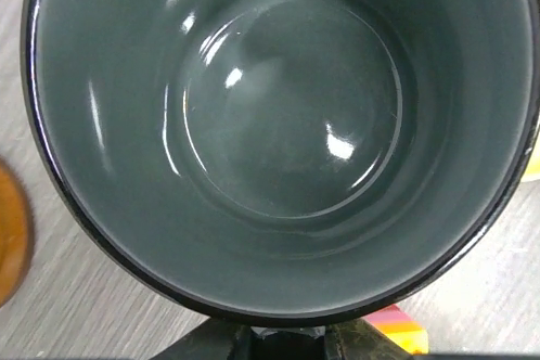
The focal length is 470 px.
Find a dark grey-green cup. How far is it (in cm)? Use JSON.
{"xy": [284, 111], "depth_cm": 14.6}
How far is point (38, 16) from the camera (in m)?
0.086
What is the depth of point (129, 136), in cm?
11.2
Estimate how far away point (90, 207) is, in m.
0.090
